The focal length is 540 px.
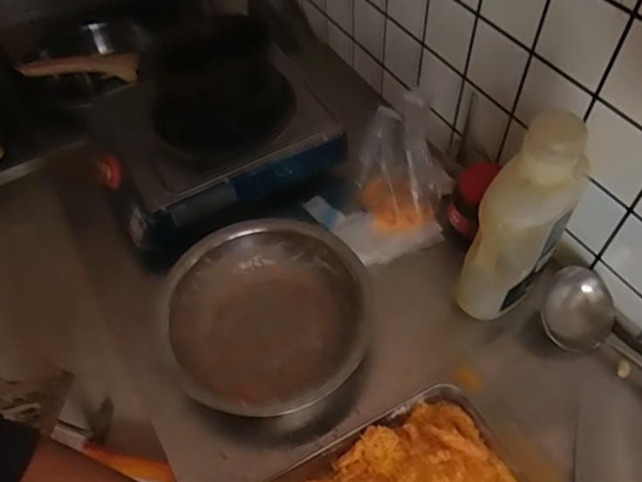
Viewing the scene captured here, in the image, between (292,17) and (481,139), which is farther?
(292,17)

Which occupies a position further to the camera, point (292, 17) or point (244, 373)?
point (292, 17)

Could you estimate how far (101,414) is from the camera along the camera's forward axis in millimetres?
1531

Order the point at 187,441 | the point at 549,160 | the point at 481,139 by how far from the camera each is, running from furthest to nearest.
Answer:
the point at 481,139
the point at 187,441
the point at 549,160

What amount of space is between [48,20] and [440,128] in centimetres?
97.8

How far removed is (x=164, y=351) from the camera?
674 millimetres

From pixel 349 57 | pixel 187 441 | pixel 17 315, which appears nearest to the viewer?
pixel 187 441

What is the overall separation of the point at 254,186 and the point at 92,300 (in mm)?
1255

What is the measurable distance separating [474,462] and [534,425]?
14.7cm

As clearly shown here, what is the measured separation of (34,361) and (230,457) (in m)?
1.515

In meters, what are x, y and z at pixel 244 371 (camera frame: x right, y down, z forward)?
(-0.099, 0.170, 0.699)

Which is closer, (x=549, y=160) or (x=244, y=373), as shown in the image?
(x=549, y=160)

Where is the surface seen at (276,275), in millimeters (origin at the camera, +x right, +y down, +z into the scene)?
(-67, 52, 803)

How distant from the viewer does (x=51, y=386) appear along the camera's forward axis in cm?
130.0

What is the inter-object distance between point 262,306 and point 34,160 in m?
1.270

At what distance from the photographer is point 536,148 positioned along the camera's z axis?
0.552 metres

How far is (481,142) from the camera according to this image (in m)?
0.822

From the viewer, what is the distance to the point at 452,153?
33.98 inches

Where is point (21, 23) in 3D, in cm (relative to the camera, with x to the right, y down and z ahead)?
(-68.2, -49.5, 122.0)

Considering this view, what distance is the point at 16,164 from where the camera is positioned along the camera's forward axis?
5.531ft

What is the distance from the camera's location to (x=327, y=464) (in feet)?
2.030

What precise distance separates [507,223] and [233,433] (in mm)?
422

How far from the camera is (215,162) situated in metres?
0.804
